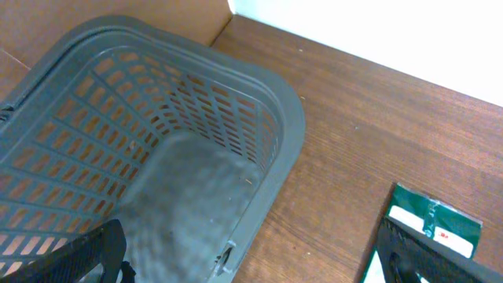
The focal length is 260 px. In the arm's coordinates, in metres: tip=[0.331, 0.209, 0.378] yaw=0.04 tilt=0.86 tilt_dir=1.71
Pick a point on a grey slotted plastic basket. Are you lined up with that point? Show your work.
Grey slotted plastic basket: pixel (152, 126)
Where the gripper would land if lowered straight down: (274, 247)
Gap right in the image ≈ -0.220 m
Gap up in the image ≈ 0.205 m
Image right, in the arm's axes = (cos(yaw), sin(yaw)) = (cos(0.04), sin(0.04)) = (0.999, 0.040)
Image up, in the arm's axes = (-sin(yaw), cos(yaw)) = (-0.040, 0.999)
Move = gap right · image right + gap up · image up = -0.220 · (0.999, 0.040) + 0.205 · (-0.040, 0.999) = (-0.228, 0.196) m
Target = tip + move = (0.331, 0.209) + (-0.228, 0.196) = (0.103, 0.405) m
Length of the move = √((-0.228)² + 0.196²) = 0.301 m
Lined up (within 0.02 m)? 0.301 ≥ 0.02, so no
